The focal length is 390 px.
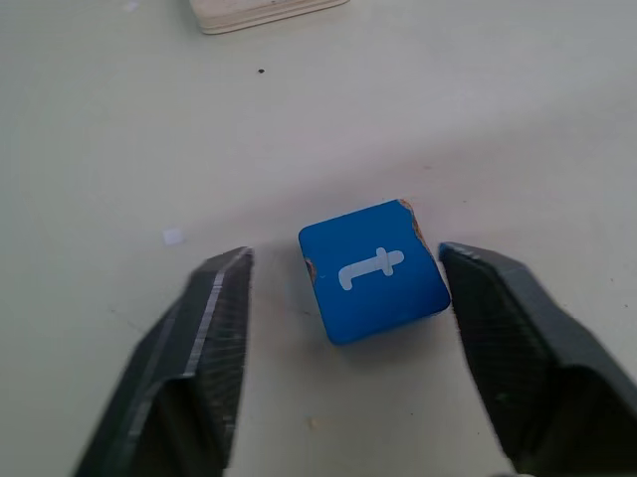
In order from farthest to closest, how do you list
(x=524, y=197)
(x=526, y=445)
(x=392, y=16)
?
(x=392, y=16), (x=524, y=197), (x=526, y=445)

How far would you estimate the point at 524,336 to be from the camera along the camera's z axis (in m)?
0.064

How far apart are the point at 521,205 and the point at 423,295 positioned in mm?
46

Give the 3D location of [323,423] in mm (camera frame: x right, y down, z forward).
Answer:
(2, 43, 90)

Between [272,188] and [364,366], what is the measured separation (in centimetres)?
5.8

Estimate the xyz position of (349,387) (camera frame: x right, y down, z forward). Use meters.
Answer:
(0.009, 0.036, 0.095)

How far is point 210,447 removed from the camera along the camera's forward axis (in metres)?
0.066

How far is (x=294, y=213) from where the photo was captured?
117mm

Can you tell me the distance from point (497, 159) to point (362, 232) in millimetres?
53

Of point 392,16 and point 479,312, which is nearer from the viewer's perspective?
point 479,312

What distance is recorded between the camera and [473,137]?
0.125 m

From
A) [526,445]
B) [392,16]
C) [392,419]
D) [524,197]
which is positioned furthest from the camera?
[392,16]

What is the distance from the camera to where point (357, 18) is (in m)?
0.147

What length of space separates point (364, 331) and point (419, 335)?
0.057ft

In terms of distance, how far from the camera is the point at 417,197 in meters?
0.118

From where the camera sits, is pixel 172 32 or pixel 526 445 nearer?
pixel 526 445

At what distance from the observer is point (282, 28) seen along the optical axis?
0.146 metres

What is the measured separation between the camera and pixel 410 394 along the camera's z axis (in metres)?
0.092

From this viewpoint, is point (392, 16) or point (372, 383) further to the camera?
point (392, 16)

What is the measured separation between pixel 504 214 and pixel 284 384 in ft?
0.256

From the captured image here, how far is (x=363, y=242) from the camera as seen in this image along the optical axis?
102 mm

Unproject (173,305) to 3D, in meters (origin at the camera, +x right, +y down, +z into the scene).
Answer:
(-0.026, 0.012, 0.072)
